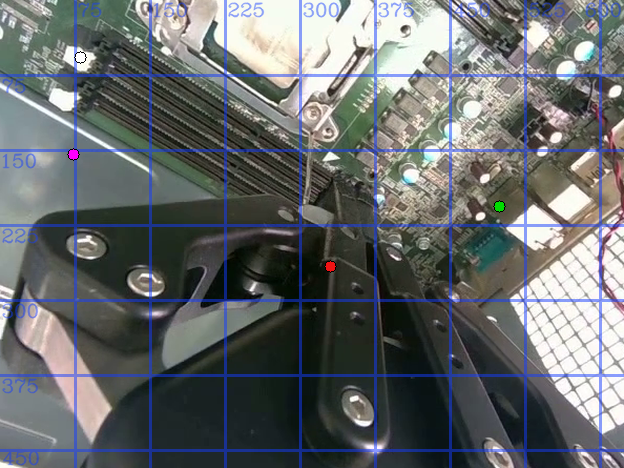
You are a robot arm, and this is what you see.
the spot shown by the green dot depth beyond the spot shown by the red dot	112 millimetres
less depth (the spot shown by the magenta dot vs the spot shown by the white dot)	The spot shown by the white dot
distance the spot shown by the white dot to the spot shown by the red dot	146 millimetres
